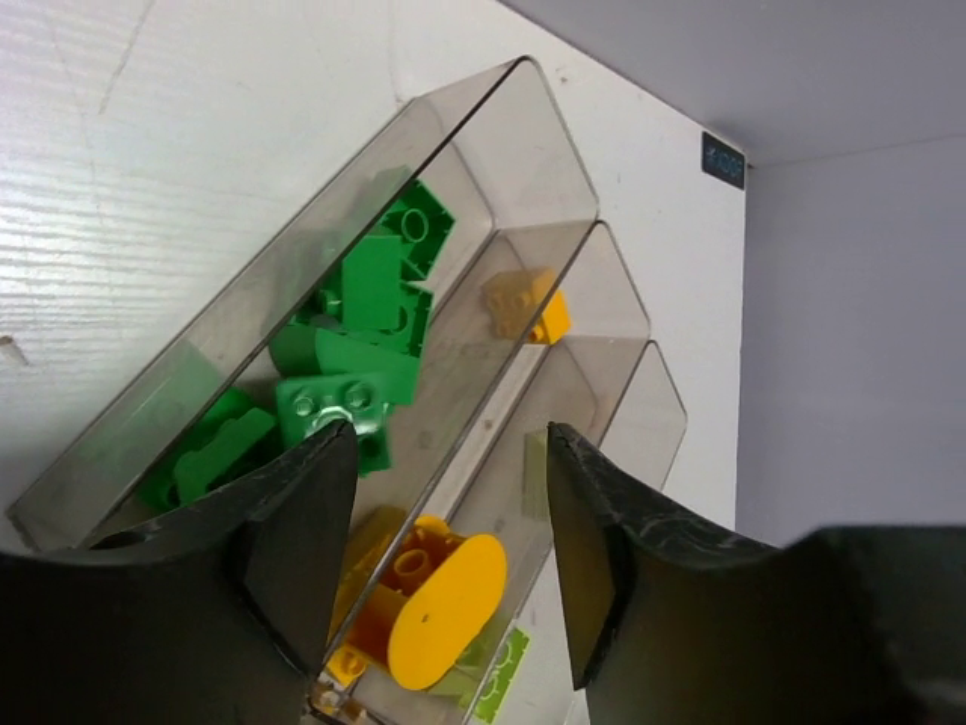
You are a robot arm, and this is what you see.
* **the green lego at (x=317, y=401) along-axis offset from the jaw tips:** 25 mm
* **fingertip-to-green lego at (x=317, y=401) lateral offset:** left by 42 mm
